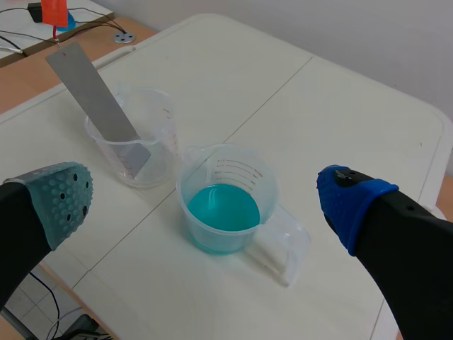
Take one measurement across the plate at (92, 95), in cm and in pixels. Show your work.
Actual size ≈ 14.2 cm
Edge pixels: (58, 49), (138, 171)
Size in pixels = sqrt((138 - 58)^2 + (171 - 49)^2) = 146 px
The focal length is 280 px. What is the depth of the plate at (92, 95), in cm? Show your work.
Distance = focal length * actual size / size in pixels = 280 * 14.2 / 146 = 27.2 cm
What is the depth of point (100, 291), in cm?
26.9
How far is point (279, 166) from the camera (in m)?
0.380
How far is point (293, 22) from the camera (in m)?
0.669
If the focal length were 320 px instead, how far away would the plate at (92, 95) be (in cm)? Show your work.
Distance = focal length * actual size / size in pixels = 320 * 14.2 / 146 = 31.1 cm
